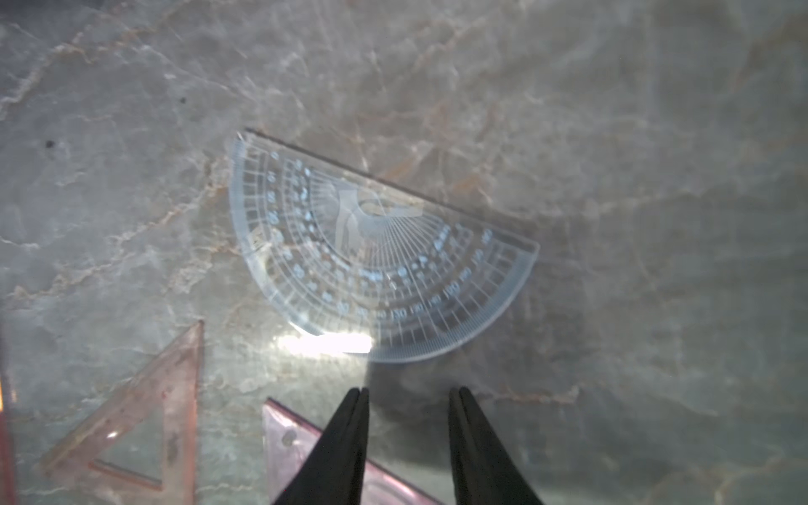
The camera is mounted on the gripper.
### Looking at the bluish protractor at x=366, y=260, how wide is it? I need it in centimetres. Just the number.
5.4

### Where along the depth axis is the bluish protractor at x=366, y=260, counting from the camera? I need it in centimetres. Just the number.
9.9

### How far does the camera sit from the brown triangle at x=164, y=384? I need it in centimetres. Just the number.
11.7

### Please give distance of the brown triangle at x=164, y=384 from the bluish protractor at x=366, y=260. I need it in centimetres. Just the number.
10.0

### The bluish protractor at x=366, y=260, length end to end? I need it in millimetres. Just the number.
100

